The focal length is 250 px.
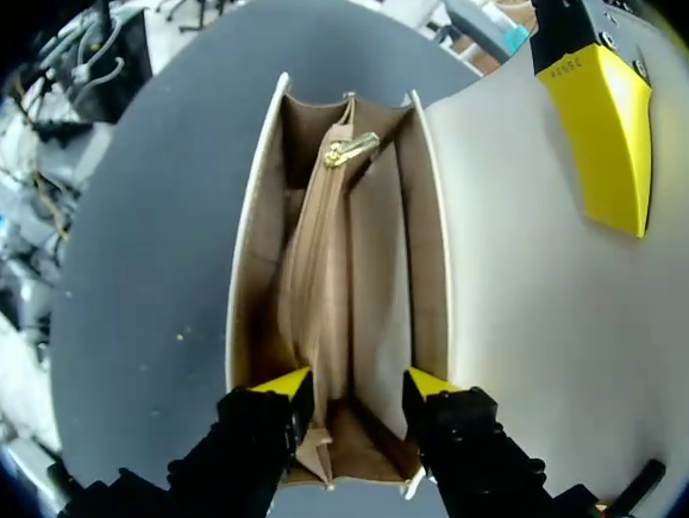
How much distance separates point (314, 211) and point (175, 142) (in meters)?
0.184

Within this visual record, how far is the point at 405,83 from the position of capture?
0.294m

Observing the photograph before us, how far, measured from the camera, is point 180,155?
175 mm

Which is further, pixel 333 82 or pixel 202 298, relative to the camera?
pixel 333 82

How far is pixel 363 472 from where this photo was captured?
3.65 inches

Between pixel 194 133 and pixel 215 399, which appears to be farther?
pixel 194 133

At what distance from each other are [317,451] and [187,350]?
0.413 feet

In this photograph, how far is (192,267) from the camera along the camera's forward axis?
0.169 meters

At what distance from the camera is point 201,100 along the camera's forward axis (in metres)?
0.187

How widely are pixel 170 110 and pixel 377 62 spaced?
0.913ft

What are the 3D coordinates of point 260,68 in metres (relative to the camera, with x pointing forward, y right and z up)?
(0.216, -0.098, 0.218)

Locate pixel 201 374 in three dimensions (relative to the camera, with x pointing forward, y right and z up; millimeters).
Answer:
(157, -112, -86)

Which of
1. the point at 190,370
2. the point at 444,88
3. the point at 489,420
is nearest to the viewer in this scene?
the point at 489,420

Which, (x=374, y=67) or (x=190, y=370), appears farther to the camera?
(x=374, y=67)

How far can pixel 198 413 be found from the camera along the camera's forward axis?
14.9 centimetres

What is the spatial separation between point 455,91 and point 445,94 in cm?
4.3

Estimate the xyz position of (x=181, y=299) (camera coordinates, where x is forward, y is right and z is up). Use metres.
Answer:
(0.162, -0.125, -0.028)

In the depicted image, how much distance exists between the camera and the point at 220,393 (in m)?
0.160

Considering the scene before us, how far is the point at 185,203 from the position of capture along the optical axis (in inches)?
6.83

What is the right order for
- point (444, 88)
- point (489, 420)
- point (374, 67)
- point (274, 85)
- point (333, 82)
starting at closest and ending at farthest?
1. point (489, 420)
2. point (274, 85)
3. point (333, 82)
4. point (374, 67)
5. point (444, 88)

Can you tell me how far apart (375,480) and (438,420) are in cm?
6.3

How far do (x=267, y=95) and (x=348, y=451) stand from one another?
0.999 ft

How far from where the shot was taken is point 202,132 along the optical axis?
0.185 metres
